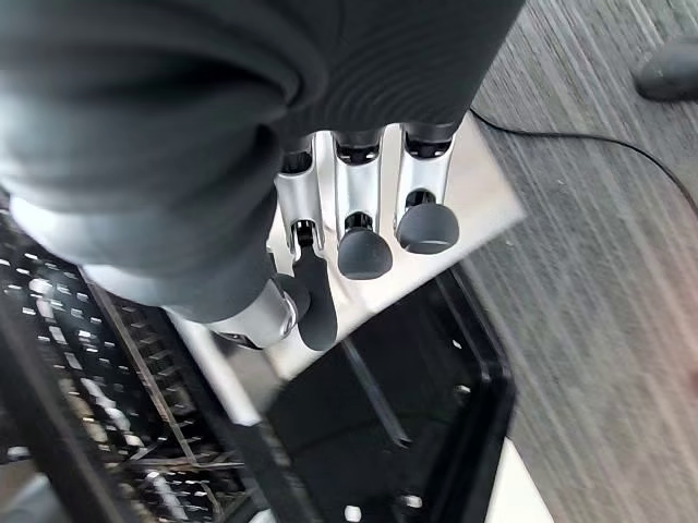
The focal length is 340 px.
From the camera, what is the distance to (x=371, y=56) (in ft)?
0.205

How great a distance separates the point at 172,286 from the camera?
0.226 ft

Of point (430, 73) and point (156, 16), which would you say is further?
point (430, 73)

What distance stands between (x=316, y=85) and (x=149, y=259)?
0.044 meters

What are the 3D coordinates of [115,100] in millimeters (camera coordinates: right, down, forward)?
(-27, -22, 42)

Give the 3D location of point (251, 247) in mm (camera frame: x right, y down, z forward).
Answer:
(-17, -7, 74)

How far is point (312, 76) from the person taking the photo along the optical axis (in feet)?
0.199

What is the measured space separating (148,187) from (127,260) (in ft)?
0.056

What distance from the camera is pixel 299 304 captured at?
0.120 m

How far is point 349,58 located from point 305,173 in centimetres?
7.4

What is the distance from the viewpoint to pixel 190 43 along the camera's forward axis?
0.140 feet

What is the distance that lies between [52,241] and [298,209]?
9.4cm

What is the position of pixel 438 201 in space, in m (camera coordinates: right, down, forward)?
(0.041, -0.030, 0.134)

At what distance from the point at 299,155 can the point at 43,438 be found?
233mm

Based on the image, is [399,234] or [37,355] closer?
[399,234]

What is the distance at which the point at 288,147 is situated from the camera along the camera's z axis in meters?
0.117

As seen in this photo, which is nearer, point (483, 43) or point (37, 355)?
point (483, 43)

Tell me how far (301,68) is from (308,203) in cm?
8.6

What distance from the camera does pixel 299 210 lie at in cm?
14.3

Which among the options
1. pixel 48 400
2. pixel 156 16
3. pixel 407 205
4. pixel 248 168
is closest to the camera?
pixel 156 16

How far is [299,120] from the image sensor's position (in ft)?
0.245

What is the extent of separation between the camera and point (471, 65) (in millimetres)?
72

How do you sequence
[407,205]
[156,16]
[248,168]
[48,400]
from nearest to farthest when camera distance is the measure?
[156,16] < [248,168] < [407,205] < [48,400]
